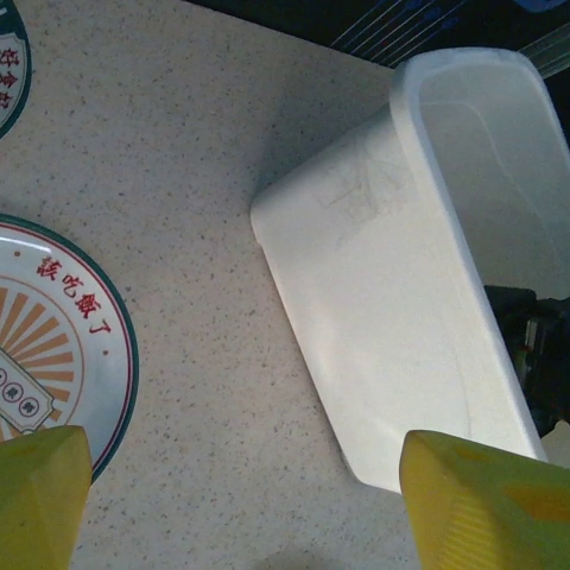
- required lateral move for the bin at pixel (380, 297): right
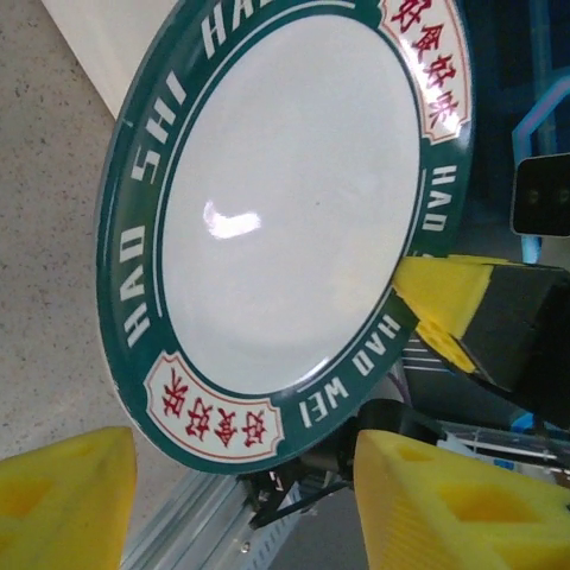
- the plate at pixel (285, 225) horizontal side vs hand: right
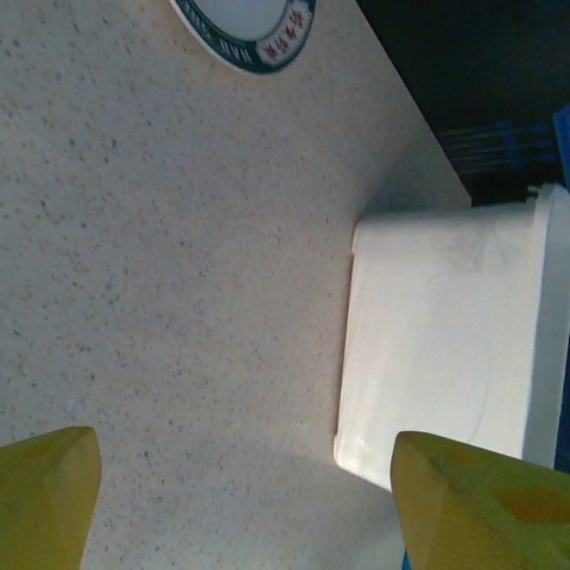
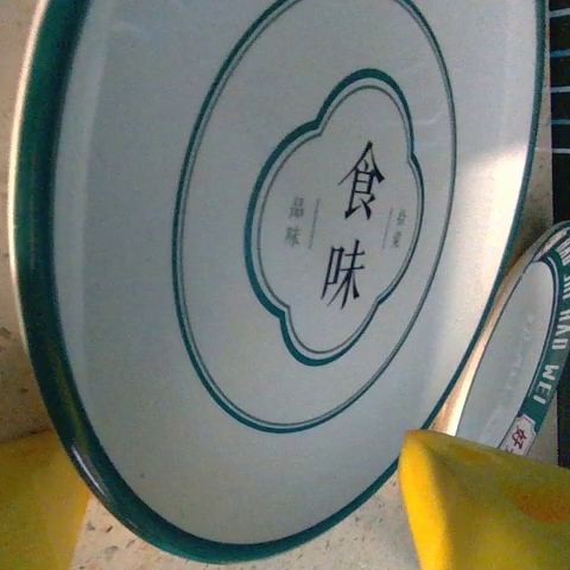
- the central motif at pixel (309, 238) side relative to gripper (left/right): right
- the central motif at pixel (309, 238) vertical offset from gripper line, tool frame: 31 mm up
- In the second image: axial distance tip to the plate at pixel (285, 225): 86 mm
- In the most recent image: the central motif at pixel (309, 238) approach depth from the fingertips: 40 mm
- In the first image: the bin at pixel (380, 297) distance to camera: 306 mm
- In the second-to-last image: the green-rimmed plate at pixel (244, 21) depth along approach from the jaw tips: 312 mm
